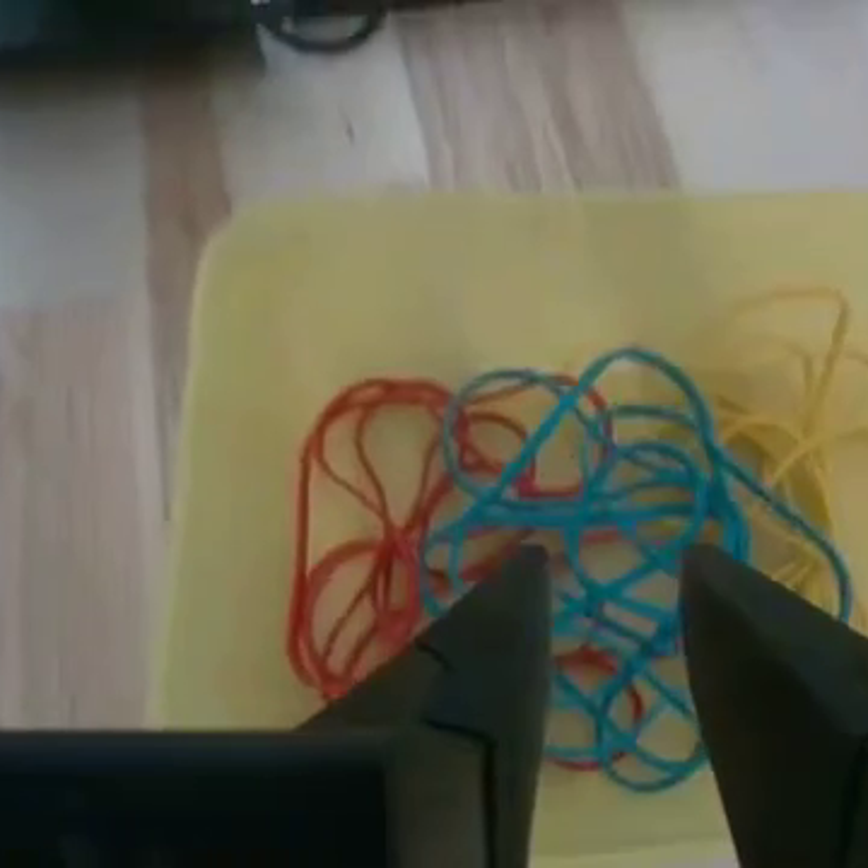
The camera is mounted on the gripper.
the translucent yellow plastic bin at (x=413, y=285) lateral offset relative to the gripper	left 5 centimetres
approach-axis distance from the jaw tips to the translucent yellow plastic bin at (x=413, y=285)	13 centimetres
